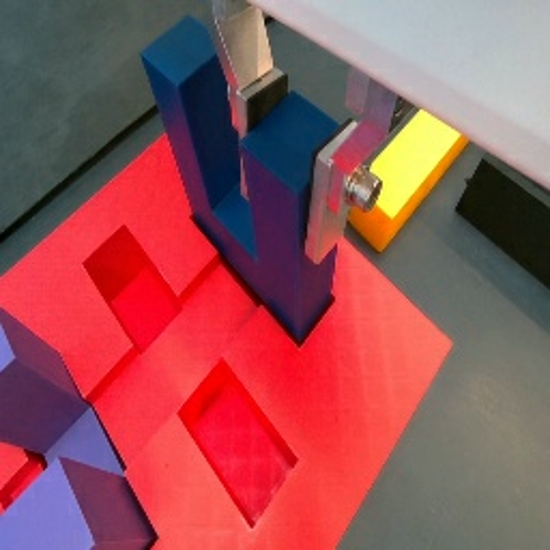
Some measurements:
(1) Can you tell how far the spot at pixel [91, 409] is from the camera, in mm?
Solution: I'd estimate 197 mm.
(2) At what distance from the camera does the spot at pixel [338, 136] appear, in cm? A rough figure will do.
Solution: Approximately 12 cm.
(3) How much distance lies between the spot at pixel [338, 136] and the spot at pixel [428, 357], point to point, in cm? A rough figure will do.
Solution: About 12 cm, straight-line.
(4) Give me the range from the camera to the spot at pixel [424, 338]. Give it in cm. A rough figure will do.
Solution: The spot at pixel [424, 338] sits about 20 cm away.
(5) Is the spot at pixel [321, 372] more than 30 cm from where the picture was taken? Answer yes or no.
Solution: No
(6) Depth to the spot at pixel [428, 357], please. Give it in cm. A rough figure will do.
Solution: Somewhere near 19 cm.
